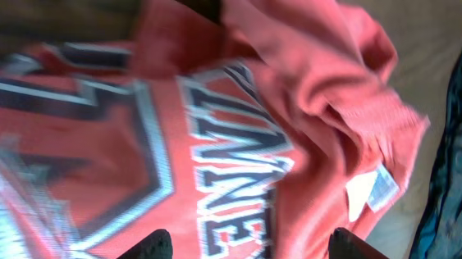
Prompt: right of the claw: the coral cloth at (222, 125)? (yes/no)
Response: no

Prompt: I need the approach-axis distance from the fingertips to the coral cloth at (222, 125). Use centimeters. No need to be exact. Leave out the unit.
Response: 3

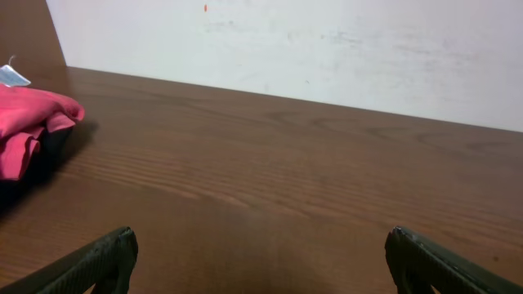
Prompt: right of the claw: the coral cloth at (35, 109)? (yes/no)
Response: no

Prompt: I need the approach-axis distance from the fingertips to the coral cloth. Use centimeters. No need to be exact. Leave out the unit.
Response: 23

